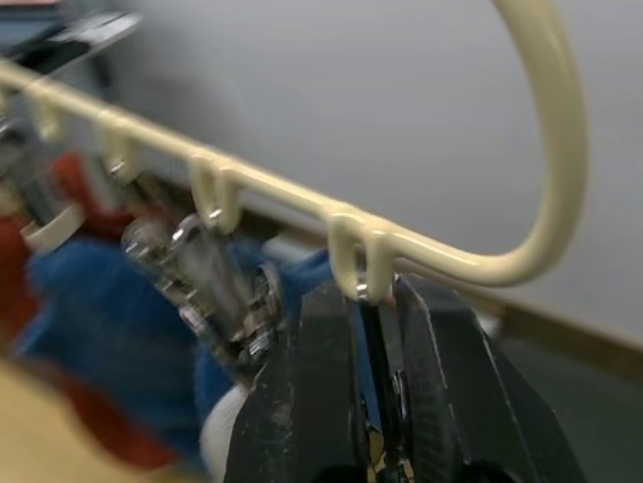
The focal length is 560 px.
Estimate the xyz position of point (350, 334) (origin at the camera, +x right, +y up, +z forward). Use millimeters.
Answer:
(4, -13, 75)

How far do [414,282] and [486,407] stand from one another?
0.081ft

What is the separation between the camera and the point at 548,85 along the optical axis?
63mm

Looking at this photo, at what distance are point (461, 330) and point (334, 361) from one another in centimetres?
1.8

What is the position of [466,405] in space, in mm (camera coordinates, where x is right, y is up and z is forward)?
(17, -19, 64)

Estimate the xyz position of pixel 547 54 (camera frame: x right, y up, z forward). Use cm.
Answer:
(2.6, 2.2, 6.3)

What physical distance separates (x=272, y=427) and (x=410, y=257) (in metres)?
0.035

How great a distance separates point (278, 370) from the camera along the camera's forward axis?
0.236 feet

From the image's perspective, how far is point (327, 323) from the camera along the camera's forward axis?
0.078 m

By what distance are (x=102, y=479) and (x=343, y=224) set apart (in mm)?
342

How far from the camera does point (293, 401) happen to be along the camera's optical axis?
0.065 meters

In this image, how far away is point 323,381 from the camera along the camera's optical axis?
0.221 ft

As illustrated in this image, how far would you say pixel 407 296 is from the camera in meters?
0.084

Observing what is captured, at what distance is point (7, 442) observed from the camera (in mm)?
385

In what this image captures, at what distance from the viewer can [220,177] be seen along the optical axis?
106mm

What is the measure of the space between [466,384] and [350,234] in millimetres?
32

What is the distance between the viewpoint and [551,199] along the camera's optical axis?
75 millimetres
